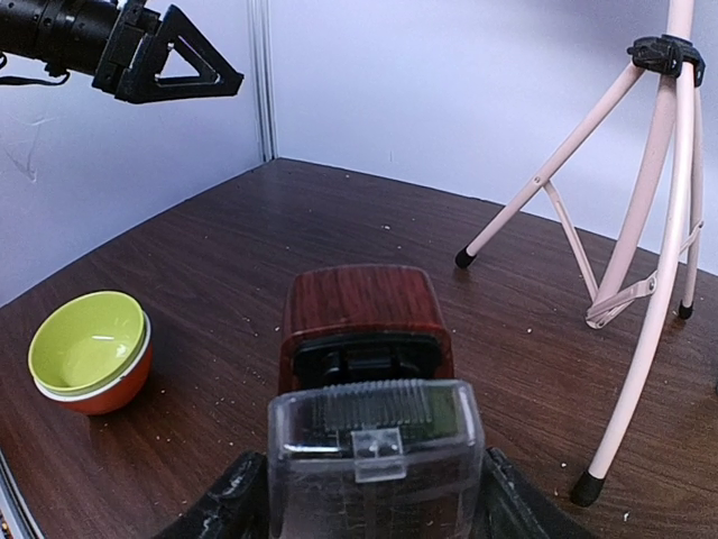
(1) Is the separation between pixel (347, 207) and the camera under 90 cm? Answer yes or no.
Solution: Yes.
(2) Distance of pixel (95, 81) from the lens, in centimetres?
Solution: Roughly 17.9 cm from the viewpoint.
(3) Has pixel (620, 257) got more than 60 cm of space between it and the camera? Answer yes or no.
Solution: No.
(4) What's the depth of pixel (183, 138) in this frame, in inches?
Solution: Roughly 25.4 in.
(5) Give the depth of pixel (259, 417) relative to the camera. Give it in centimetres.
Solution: Looks like 27.7 cm.
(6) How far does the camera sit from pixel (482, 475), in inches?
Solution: Roughly 3.1 in from the viewpoint.
